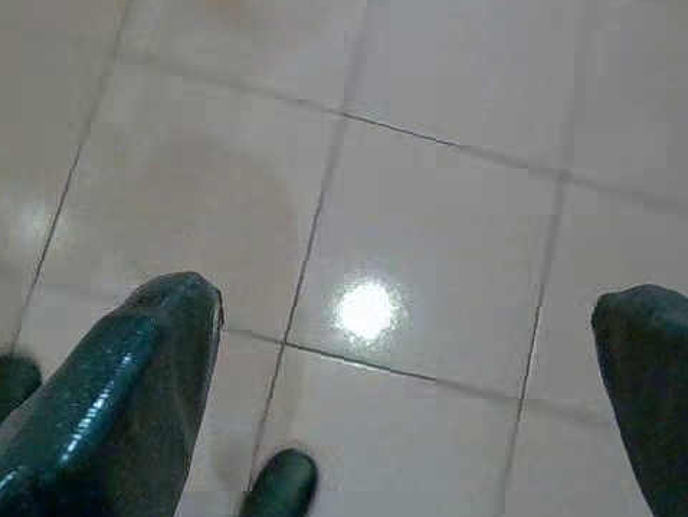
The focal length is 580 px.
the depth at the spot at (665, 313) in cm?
8.0 cm, roughly.
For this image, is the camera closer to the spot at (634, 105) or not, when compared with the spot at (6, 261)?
No
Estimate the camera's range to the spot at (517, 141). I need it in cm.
Close to 76.1 cm.
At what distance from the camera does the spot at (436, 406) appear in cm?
About 67.6 cm from the camera.
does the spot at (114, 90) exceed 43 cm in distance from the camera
Yes
